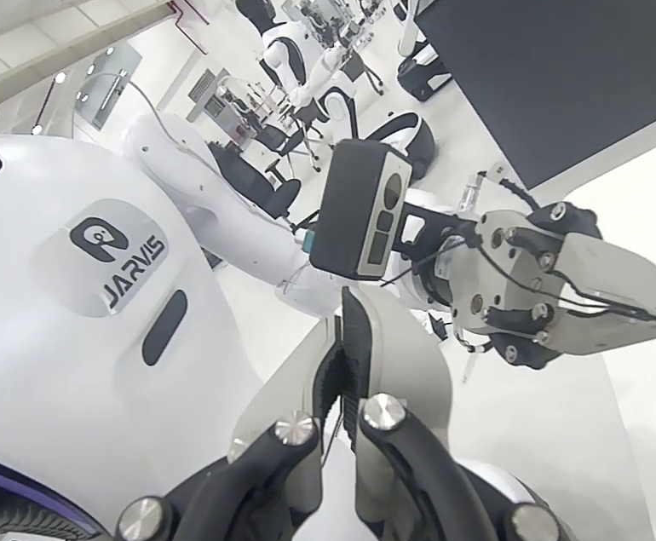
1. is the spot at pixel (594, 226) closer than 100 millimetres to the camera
no
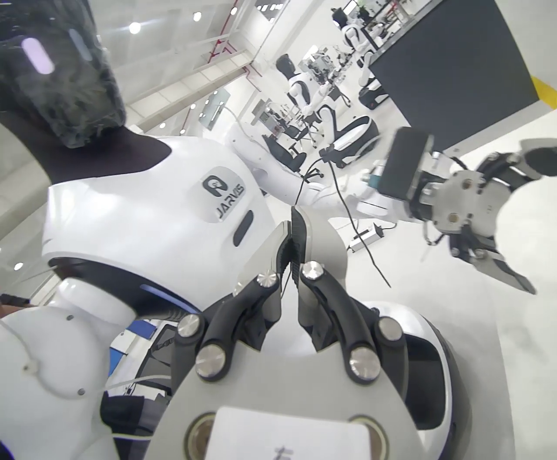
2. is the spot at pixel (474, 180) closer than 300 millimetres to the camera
yes
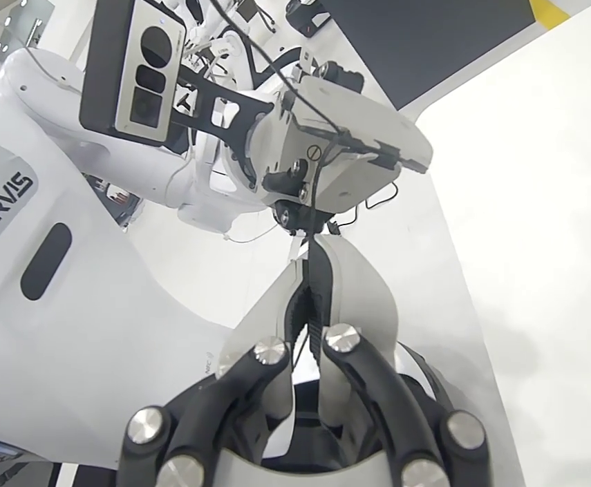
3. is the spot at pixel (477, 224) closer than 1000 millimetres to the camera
yes
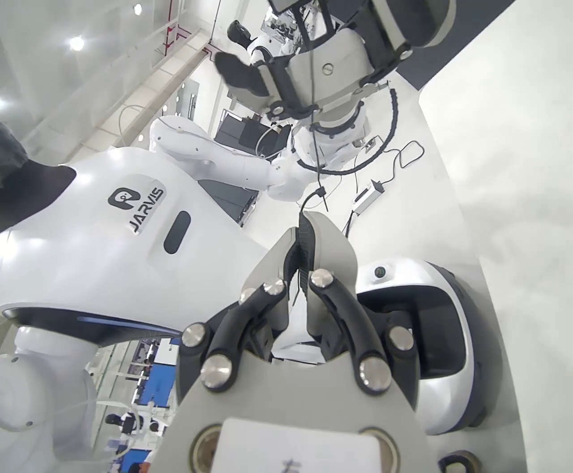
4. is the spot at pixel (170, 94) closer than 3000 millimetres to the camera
no
